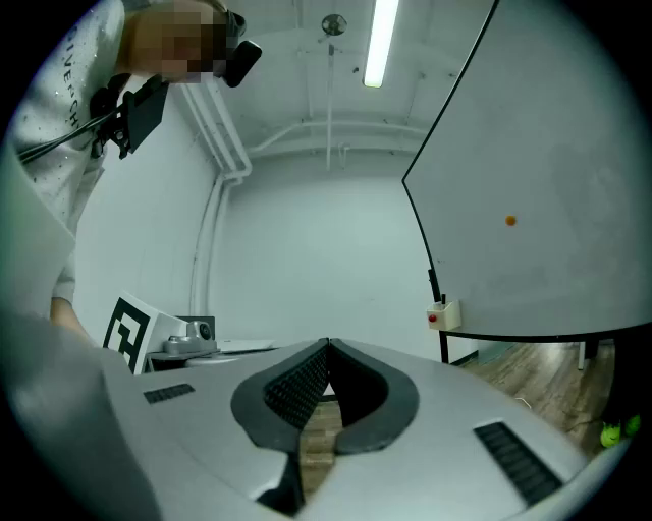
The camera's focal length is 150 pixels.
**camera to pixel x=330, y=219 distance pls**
roughly 2.12 meters

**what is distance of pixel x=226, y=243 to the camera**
roughly 2.02 meters

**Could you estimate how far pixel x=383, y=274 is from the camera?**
roughly 1.90 meters

